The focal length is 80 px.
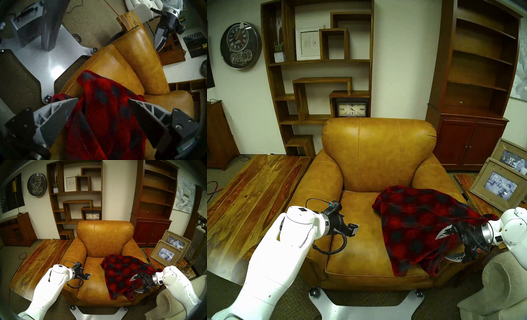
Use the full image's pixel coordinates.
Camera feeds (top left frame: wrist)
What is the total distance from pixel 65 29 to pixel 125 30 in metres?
0.63

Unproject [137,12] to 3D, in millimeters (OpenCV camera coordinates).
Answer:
(901, -1691, 1702)

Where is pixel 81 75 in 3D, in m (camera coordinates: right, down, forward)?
(-0.087, -0.015, 0.333)

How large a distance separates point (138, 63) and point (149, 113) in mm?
568

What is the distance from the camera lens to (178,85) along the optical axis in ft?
4.30

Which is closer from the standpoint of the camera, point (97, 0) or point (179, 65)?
point (97, 0)

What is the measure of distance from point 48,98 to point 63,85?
0.21 meters

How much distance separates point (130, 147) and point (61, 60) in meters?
0.78

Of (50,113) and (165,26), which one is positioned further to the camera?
(165,26)

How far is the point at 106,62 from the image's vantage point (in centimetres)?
47.4

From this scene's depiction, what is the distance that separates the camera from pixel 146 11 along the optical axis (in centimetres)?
159.2

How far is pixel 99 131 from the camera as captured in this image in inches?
6.93

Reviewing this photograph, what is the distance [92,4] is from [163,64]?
248.3 cm

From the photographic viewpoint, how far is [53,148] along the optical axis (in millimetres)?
149

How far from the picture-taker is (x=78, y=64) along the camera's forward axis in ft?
2.86

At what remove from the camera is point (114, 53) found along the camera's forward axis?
1.739 ft

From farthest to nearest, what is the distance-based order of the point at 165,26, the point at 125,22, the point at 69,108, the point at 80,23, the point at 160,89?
1. the point at 80,23
2. the point at 125,22
3. the point at 160,89
4. the point at 165,26
5. the point at 69,108

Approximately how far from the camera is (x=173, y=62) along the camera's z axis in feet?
6.47

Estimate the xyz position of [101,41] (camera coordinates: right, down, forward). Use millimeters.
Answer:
(-13, -546, 1126)

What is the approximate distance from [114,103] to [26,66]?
28.52 inches

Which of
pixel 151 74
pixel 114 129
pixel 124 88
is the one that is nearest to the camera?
pixel 114 129

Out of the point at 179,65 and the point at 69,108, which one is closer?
the point at 69,108

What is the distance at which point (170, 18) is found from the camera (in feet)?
0.72
